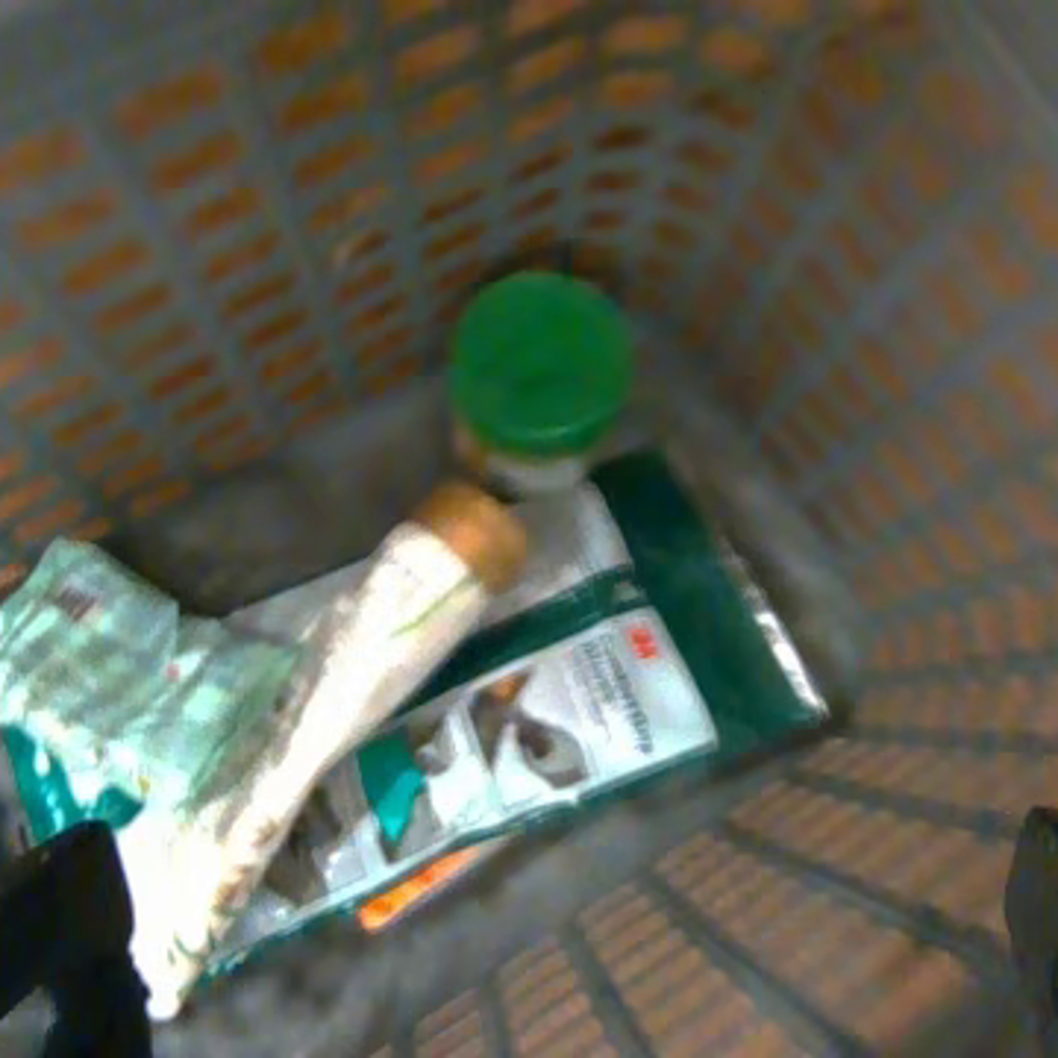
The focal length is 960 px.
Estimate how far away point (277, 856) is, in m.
0.363
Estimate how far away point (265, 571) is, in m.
0.414
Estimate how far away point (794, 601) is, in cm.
42.4
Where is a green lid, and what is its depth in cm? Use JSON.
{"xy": [545, 336], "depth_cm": 36.8}
